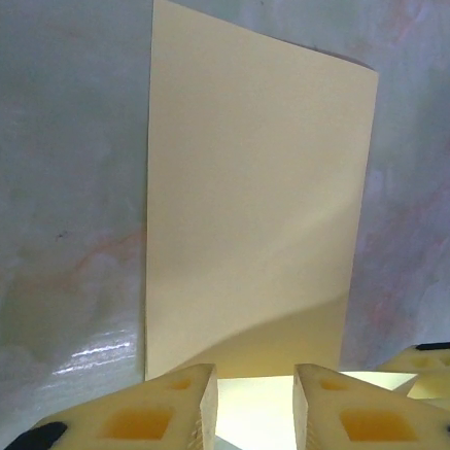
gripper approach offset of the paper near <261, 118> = 5.6 centimeters
